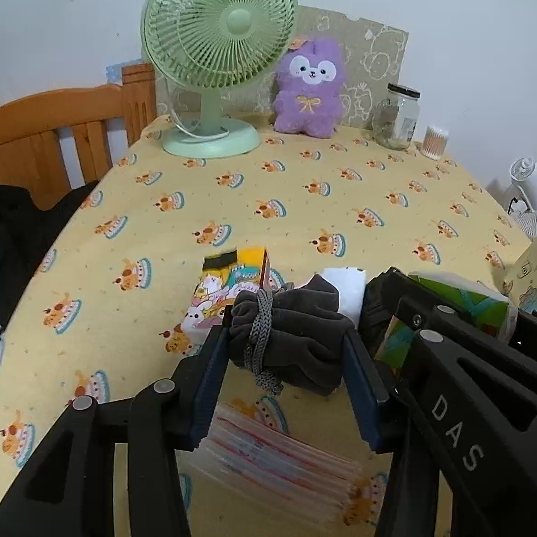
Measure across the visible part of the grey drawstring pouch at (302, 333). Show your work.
Physical size ≈ 4.8 cm
Opposite edges: (229, 332), (343, 335)
Size in the image = √((343 − 229)² + (335 − 332)²) = 114 px
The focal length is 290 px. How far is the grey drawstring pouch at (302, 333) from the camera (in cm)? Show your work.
Depth = focal length × physical size ÷ size in the image = 290 × 4.8 ÷ 114 = 12.2 cm
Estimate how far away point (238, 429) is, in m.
0.14
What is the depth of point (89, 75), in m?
0.45
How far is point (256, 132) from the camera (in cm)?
48.0
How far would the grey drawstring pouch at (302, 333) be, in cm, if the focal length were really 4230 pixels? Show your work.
Depth = focal length × physical size ÷ size in the image = 4230 × 4.8 ÷ 114 = 178.1 cm
